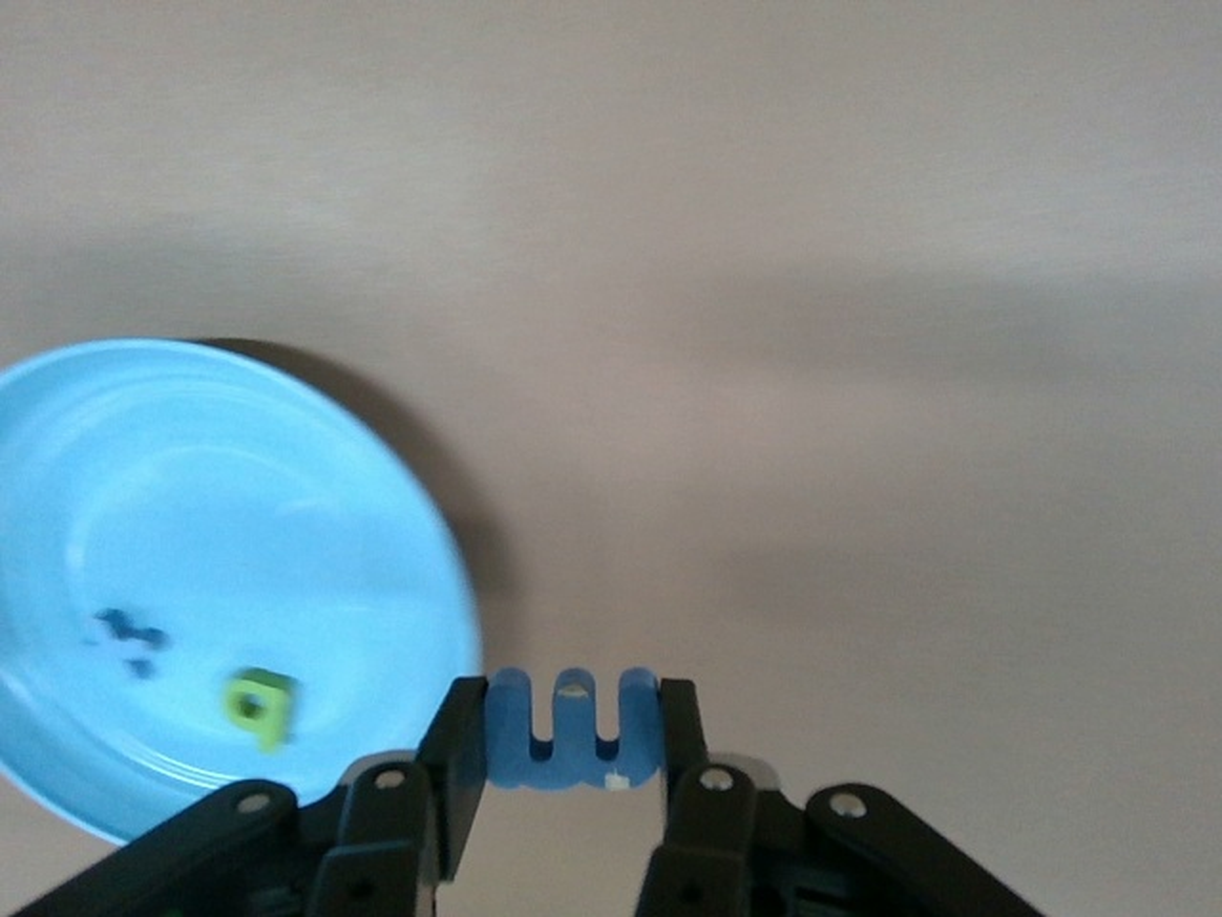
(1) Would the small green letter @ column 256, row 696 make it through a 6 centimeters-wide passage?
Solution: yes
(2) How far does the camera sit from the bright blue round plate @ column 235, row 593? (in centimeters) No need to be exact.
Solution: around 27 centimeters
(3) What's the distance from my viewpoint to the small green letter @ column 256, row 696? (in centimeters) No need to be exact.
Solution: around 28 centimeters
